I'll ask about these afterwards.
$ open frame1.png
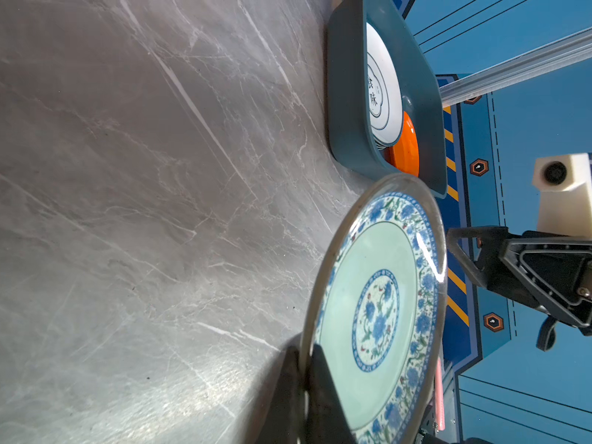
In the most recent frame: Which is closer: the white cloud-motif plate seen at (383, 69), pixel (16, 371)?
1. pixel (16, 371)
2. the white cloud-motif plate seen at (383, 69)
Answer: 1
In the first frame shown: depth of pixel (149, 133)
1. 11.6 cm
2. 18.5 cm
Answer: 2
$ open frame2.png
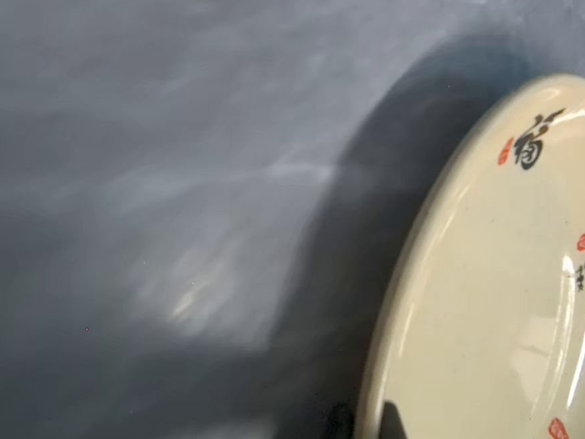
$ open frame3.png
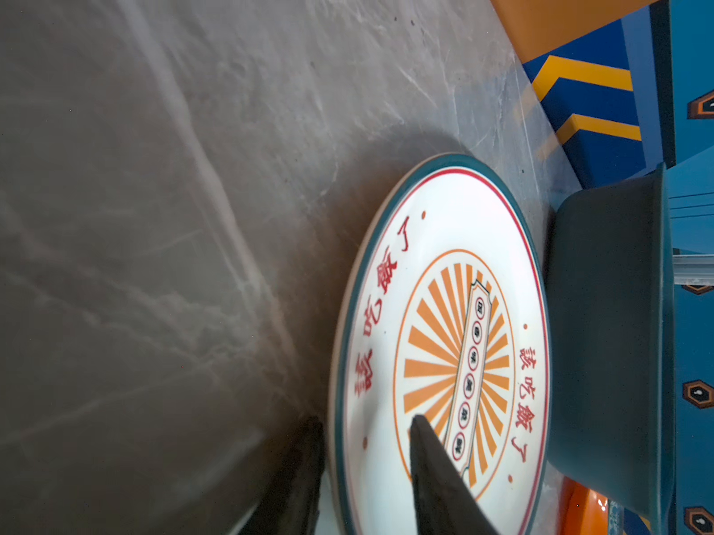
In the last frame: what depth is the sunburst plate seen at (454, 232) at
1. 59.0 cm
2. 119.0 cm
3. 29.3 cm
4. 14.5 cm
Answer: 4
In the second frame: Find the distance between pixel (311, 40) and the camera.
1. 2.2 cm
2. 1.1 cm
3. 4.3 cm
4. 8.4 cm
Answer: 4
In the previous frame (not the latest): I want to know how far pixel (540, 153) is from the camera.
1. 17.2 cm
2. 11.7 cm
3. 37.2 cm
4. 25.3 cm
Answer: 2
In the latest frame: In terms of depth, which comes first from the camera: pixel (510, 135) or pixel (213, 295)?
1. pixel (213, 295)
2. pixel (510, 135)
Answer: 1
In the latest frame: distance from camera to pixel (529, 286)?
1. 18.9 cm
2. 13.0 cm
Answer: 1
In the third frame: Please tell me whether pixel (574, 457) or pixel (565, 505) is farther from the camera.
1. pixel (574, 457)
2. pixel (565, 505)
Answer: 2
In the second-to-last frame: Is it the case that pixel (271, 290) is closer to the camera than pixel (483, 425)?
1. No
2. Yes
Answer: 2
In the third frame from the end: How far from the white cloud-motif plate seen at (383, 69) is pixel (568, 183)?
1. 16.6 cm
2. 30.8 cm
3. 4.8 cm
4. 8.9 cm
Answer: 2
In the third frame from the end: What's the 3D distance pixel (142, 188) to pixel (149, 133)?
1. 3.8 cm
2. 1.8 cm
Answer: 1
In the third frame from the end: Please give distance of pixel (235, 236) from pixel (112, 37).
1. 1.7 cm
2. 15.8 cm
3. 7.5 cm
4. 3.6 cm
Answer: 2
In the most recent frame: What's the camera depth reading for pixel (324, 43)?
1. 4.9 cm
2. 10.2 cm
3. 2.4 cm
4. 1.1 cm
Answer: 2
